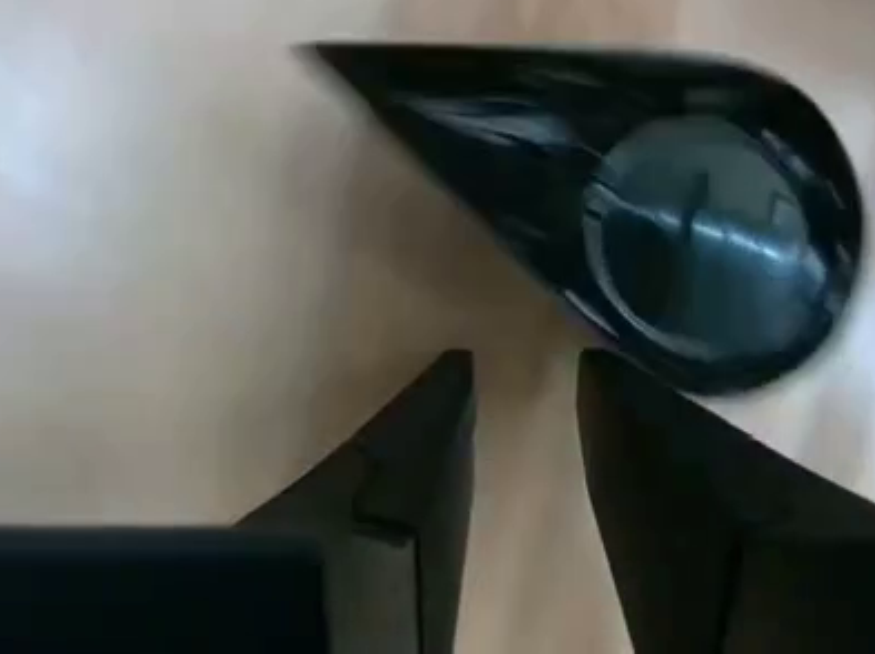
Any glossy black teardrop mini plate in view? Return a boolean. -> True
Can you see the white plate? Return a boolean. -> False
